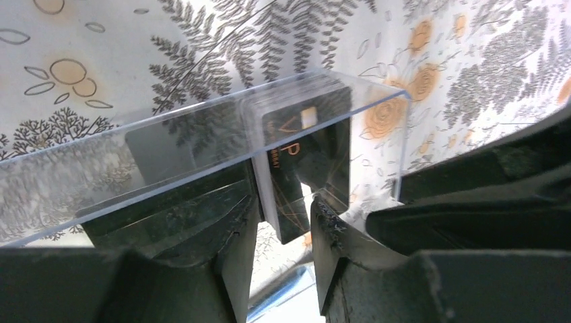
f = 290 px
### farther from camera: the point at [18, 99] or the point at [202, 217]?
The point at [202, 217]

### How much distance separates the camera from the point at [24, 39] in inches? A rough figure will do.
4in

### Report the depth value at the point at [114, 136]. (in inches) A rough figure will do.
5in

